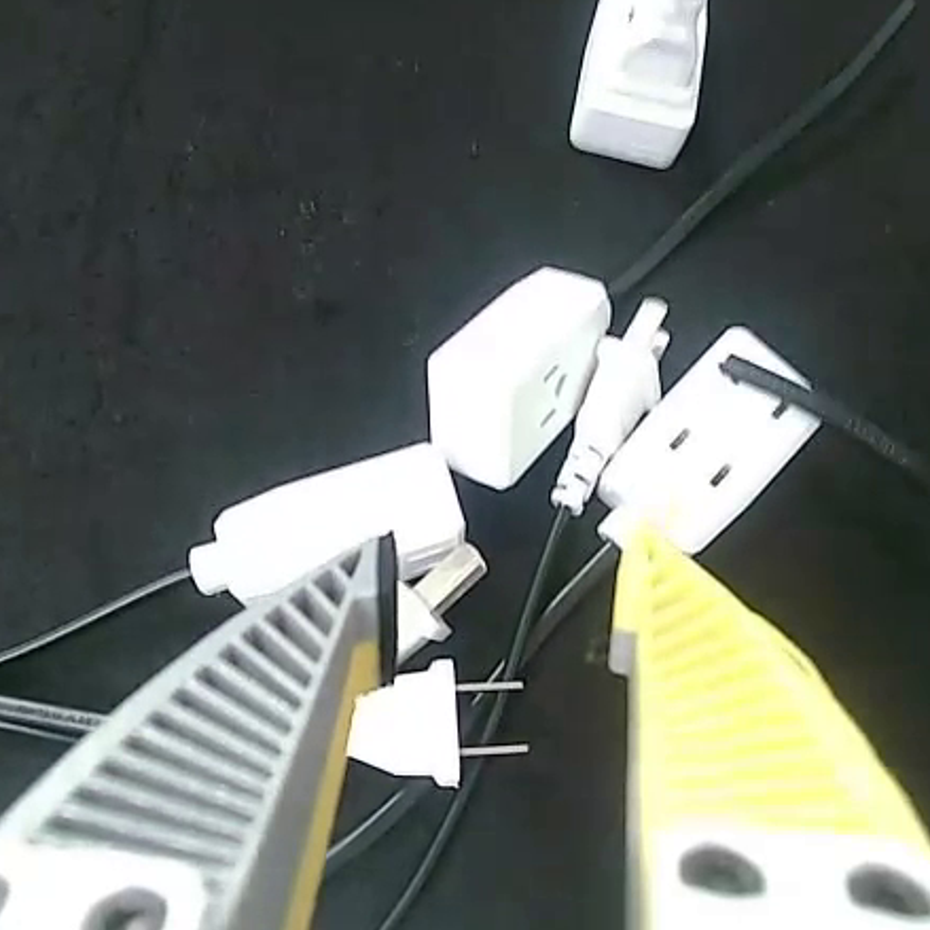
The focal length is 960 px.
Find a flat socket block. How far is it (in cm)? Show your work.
Location: (710, 439)
Endpoints: (652, 411), (751, 501)
Size in pixels = √((751 - 652)² + (501 - 411)²) = 134 px
True size ≈ 2.9 cm
Distance = focal length × true size / size in pixels = 960 × 2.9 / 134 = 20.8 cm
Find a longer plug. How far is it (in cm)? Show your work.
Location: (331, 526)
Endpoints: (193, 575), (455, 497)
Size in pixels = √((455 - 193)² + (575 - 497)²) = 273 px
True size ≈ 5.6 cm
Distance = focal length × true size / size in pixels = 960 × 5.6 / 273 = 19.7 cm
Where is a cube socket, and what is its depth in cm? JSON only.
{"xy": [515, 369], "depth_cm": 20.0}
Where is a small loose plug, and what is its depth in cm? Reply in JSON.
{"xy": [403, 729], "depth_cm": 19.1}
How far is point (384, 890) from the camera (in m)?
0.20
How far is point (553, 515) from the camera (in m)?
0.23
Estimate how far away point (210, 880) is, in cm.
7.5
